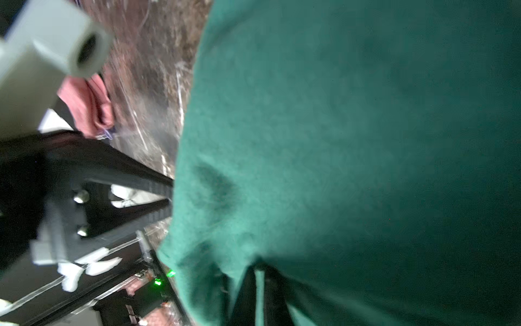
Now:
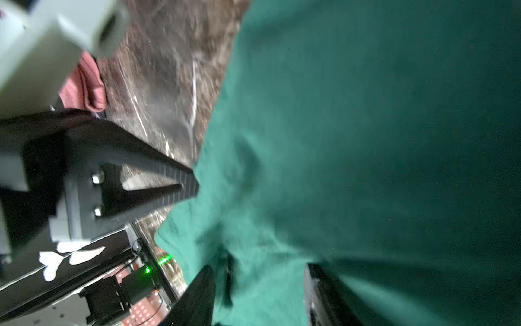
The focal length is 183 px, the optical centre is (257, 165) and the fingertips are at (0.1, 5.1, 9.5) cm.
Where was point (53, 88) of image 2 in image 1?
[39, 110]
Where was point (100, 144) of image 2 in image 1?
[81, 163]
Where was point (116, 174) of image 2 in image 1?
[103, 192]
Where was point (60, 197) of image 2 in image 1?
[41, 219]
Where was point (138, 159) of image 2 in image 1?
[122, 177]
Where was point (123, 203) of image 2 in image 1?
[109, 222]
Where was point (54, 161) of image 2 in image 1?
[31, 183]
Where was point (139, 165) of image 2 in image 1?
[124, 183]
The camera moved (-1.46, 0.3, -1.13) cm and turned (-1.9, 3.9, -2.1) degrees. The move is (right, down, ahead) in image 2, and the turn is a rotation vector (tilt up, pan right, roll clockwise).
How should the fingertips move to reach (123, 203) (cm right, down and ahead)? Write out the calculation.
Same point in image 1: (109, 222)
Lens distortion: small
Without the rotation = (109, 222) rotated by (1.9, -3.9, 2.1) degrees = (87, 213)
Shift in x = 87 - 123 = -36 px
Pixels from centre = 87 - 257 = -170 px
Depth = (focal length · move right - pixels from centre · move ahead) / shift = (183 · (-1.46) - (-170) · (-1.13)) / (-36) = (-267.18 - 192.1) / (-36) = -459.28 / (-36) = 12.8 cm
Right of the camera ≈ -9.5 cm
Down from the camera ≈ 2.5 cm
From the fingertips = (right, down, depth) - fingertips = (-9.5, 2.5, 12.8) - (0.1, 5.1, 9.5) = (-9.6, -2.6, 3.3) cm
Between the fingers? no
